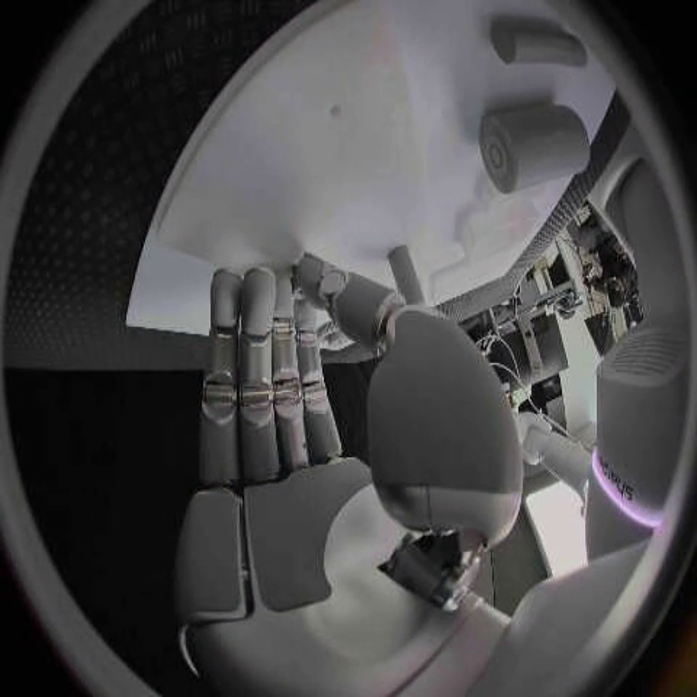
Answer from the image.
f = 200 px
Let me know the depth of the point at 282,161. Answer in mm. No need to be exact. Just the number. 63
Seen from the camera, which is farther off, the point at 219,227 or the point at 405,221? point at 405,221
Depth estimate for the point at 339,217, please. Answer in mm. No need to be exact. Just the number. 104
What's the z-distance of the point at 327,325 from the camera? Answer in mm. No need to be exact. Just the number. 263
